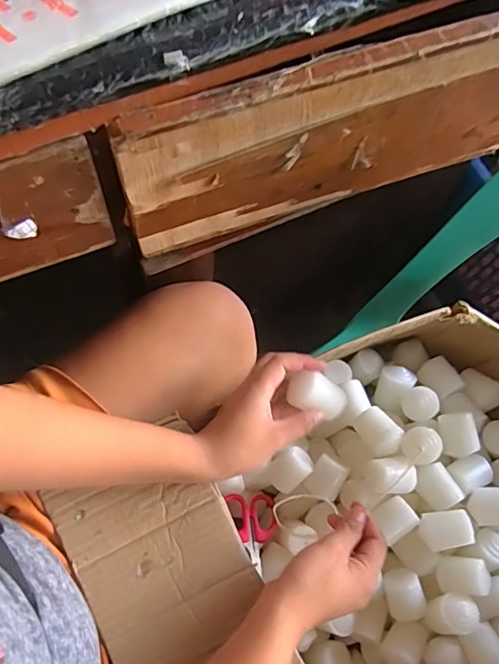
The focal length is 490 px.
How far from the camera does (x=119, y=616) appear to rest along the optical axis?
0.379 m

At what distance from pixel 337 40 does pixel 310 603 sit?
429mm

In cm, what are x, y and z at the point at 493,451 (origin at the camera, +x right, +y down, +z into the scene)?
(26.7, 14.2, 54.4)

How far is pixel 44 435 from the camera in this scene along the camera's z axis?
354 mm

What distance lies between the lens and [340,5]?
0.386 metres

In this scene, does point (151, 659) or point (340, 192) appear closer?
point (151, 659)

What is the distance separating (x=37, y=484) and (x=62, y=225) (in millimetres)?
212

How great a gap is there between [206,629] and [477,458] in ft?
1.109

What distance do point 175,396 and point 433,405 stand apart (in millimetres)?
283

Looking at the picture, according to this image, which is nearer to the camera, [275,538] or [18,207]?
[18,207]

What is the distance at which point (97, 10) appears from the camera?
0.350 meters

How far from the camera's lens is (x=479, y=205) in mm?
509

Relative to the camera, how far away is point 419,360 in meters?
0.603

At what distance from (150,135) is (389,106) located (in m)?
0.203

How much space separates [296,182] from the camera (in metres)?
0.470

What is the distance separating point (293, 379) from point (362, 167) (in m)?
0.209

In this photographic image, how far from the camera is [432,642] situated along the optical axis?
1.516 ft

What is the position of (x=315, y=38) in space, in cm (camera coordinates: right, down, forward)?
(4.5, -20.8, 40.0)

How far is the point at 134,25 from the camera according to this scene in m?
0.354

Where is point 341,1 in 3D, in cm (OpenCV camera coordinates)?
(6.1, -22.3, 38.5)
